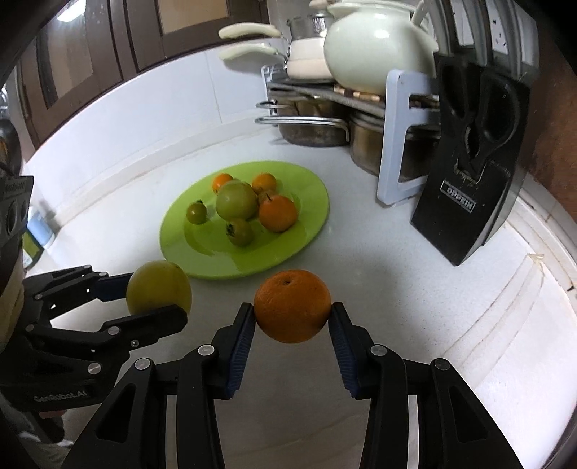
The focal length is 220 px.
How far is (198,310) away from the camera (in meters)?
0.20

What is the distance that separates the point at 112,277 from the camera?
12.5 cm

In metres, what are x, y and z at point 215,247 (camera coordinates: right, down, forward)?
(-0.088, -0.001, 0.243)

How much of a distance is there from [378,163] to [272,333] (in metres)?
0.29

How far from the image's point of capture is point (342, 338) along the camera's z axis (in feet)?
0.29

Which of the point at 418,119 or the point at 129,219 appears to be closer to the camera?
the point at 418,119

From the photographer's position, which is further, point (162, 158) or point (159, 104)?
point (162, 158)

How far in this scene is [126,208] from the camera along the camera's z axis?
35.7cm

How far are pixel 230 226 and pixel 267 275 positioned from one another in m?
0.07

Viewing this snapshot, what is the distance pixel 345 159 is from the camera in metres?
0.36

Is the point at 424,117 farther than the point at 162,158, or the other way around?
the point at 162,158

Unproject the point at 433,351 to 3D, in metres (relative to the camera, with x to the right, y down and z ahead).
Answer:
(0.119, 0.087, 0.145)

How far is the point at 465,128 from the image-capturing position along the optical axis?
12.0 centimetres

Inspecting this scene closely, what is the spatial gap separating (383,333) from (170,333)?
15.9 cm

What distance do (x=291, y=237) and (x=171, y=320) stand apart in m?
0.14

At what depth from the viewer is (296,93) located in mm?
316

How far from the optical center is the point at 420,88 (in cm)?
14.8

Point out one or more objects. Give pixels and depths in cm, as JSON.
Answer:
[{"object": "plate", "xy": [310, 231], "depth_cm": 22.4}, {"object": "apple", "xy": [159, 287], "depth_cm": 11.6}]
